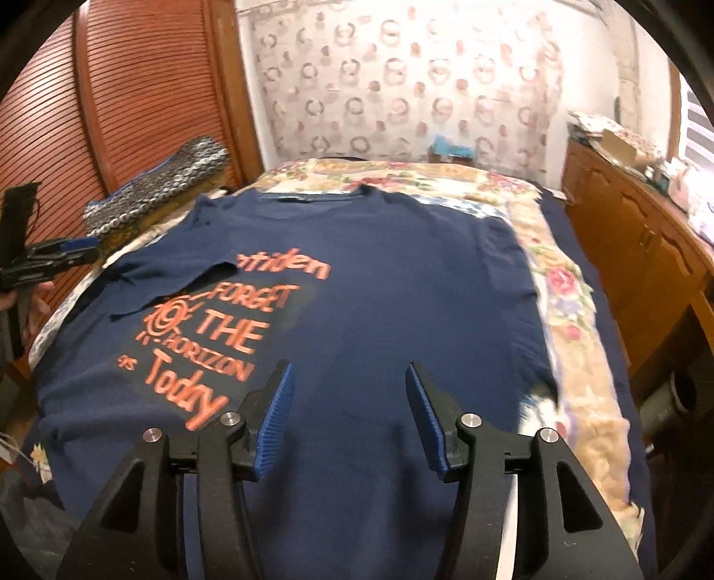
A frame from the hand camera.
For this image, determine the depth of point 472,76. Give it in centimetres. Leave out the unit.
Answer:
128.8
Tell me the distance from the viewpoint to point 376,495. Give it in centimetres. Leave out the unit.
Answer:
11.2
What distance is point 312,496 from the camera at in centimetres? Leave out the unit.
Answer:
11.4
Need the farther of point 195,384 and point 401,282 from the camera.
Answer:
point 401,282
